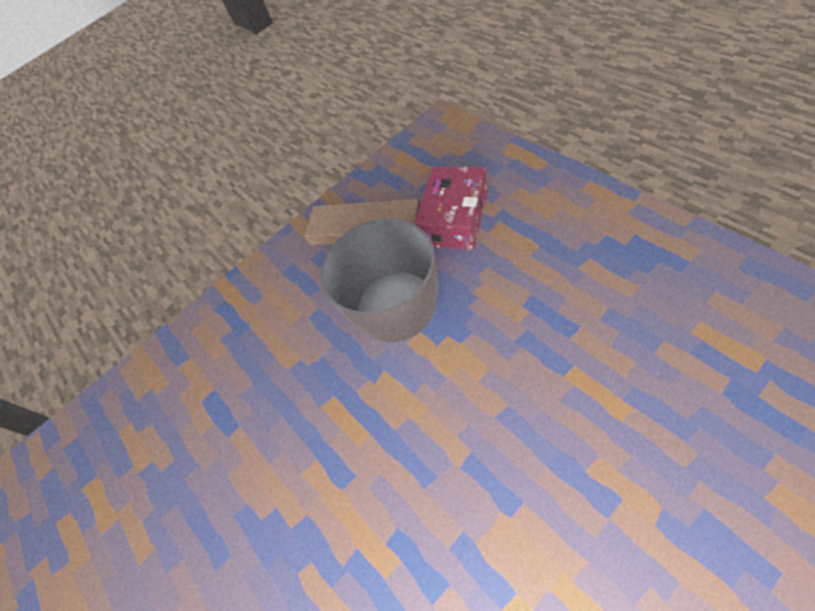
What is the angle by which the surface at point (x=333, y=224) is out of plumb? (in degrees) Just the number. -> 90
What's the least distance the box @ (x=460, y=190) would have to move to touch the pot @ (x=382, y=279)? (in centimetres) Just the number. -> 4
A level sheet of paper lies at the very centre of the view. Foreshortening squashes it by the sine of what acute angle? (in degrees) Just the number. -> 56
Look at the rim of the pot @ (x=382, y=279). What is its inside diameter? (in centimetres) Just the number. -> 13
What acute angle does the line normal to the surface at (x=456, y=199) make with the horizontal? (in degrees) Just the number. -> 90
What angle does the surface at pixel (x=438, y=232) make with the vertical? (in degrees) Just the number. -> 1
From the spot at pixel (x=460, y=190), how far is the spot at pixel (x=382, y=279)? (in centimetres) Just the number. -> 16
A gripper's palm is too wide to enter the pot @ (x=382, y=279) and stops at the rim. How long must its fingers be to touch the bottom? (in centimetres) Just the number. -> 9
